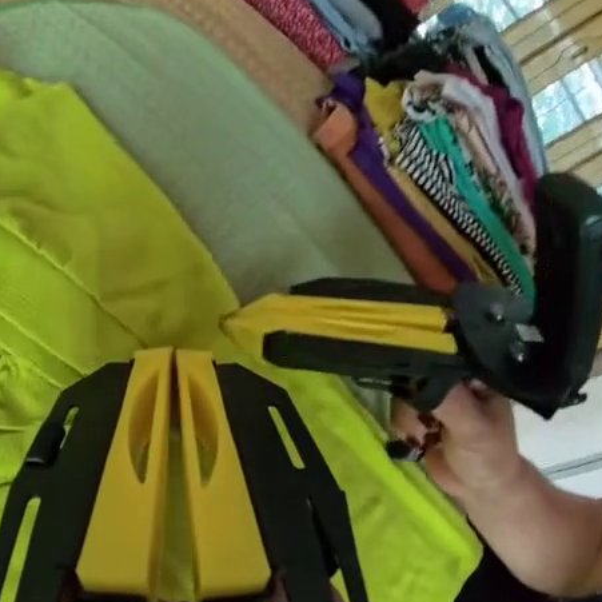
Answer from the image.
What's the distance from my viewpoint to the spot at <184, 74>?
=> Somewhere near 35.4 centimeters.
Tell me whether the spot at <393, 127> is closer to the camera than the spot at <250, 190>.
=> No.
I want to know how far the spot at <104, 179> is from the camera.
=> Roughly 20.7 centimeters.
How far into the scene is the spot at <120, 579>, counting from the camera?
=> Looks like 4.7 centimeters.
